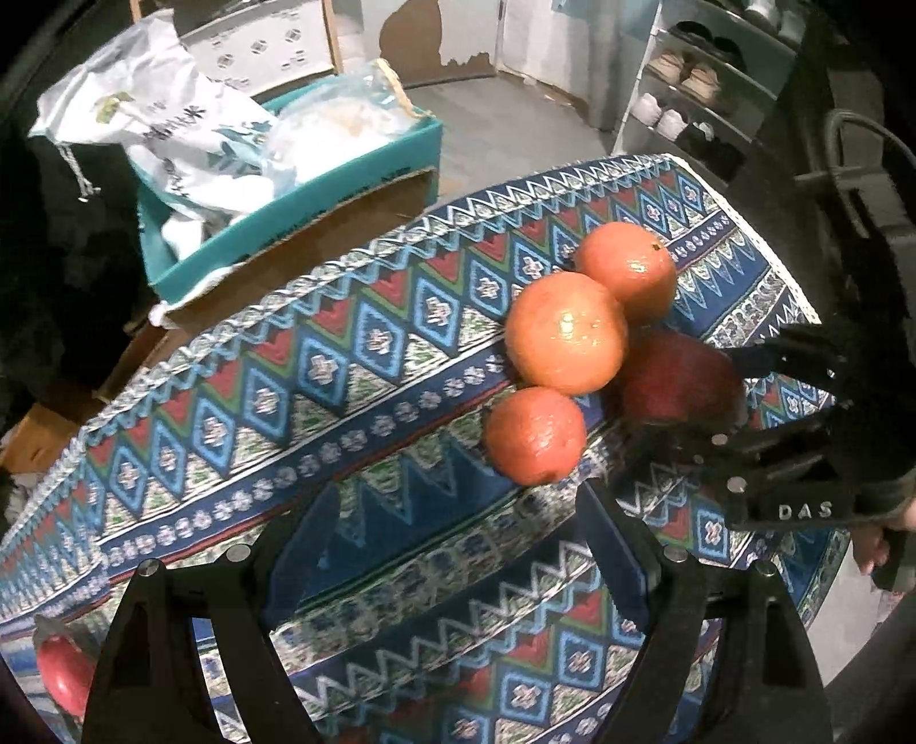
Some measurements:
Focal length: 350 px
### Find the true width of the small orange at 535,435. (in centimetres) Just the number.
5

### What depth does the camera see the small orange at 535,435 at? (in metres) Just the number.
0.14

